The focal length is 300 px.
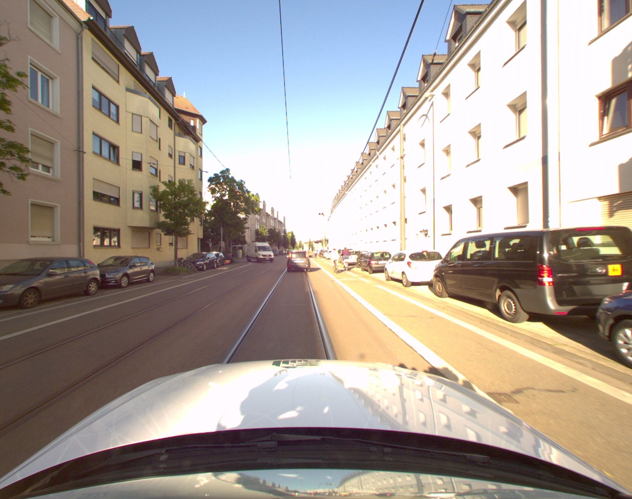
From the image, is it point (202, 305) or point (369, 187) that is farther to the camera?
point (369, 187)

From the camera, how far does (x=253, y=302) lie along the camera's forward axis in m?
8.67

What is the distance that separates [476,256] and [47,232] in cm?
1769

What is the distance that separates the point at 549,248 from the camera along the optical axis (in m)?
5.58

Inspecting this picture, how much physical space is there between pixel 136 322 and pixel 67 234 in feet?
39.9

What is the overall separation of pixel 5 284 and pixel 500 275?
12.7 metres

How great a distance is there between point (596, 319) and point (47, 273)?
13.5 metres

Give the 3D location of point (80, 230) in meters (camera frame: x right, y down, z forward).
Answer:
(-12.78, -1.01, 14.97)

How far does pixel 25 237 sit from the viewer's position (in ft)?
38.6

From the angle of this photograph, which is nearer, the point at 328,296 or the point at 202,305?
the point at 202,305

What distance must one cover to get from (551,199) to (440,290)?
433cm

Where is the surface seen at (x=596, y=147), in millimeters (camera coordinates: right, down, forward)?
(7553, -2717, 8637)

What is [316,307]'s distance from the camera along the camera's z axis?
7.68 meters

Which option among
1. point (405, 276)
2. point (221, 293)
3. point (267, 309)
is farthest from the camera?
point (405, 276)

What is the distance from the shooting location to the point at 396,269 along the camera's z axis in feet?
43.3

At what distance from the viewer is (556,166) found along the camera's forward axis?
970cm

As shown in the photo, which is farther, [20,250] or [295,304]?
[20,250]

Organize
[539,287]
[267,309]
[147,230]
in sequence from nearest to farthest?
[539,287], [267,309], [147,230]

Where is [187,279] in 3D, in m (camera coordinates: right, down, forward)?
(-7.26, 1.68, 16.10)

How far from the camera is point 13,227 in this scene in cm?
1129

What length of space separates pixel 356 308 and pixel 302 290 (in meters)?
3.51

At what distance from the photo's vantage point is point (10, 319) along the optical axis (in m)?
6.70

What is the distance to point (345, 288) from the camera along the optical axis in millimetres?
11814
